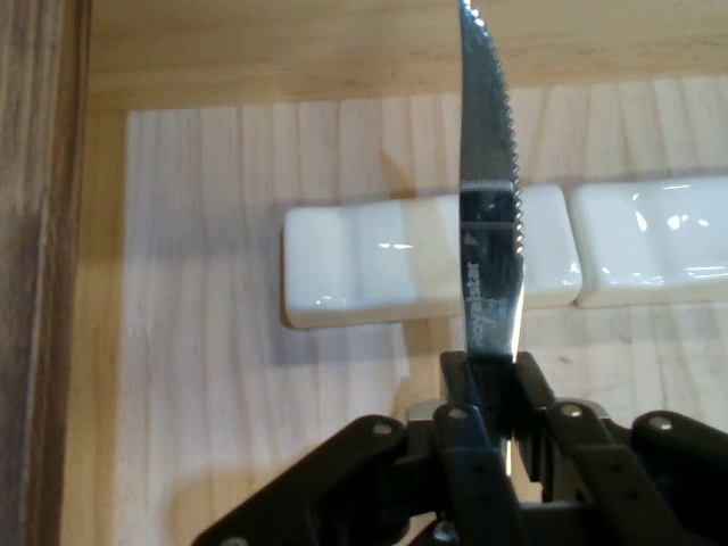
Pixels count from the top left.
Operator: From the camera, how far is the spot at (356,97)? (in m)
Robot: 0.285 m
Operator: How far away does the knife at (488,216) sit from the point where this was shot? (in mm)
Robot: 170 mm
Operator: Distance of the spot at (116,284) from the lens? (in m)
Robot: 0.268 m
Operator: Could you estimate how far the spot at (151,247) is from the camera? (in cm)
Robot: 27.2 cm
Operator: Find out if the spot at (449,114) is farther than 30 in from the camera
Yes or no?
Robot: no
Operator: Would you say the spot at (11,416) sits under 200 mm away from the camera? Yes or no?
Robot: yes
